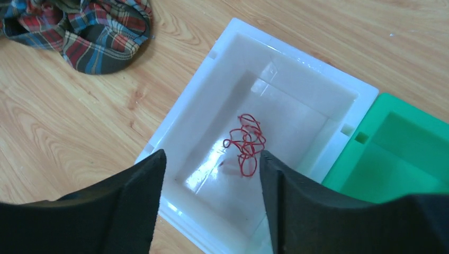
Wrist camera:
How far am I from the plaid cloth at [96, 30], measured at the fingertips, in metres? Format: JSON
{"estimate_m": 0.24}
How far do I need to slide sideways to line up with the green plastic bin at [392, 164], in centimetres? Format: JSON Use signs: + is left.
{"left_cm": -16}
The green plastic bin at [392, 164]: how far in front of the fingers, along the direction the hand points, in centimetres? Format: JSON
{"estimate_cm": 3}
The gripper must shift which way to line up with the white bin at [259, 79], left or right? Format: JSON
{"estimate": "right"}
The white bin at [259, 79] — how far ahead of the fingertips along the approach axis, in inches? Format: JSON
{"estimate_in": 5}
